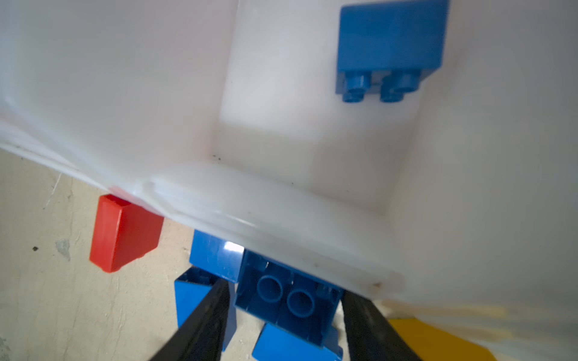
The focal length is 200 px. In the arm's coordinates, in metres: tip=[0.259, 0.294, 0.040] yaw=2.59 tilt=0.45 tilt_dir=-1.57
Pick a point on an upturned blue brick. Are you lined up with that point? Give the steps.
Upturned blue brick: pixel (288, 302)
Going straight down, the gripper lands at: (287, 284)
Gap right in the image ≈ 0.001 m
Gap up in the image ≈ -0.008 m
Image right, in the arm's axes = (cos(yaw), sin(yaw)) = (cos(2.59), sin(2.59)) = (-0.852, 0.524)
Image up, in the arm's axes = (-sin(yaw), cos(yaw)) = (-0.524, -0.852)
Move = gap right × image right + gap up × image up = 0.001 × (-0.852, 0.524) + (-0.008) × (-0.524, -0.852) = (0.003, 0.007) m
New position = tip + move = (0.259, 0.294) + (0.003, 0.007) = (0.262, 0.301) m
Distance to move = √(0.003² + 0.007²) = 0.008 m
Lined up (within 0.02 m)? 0.008 < 0.02, so yes
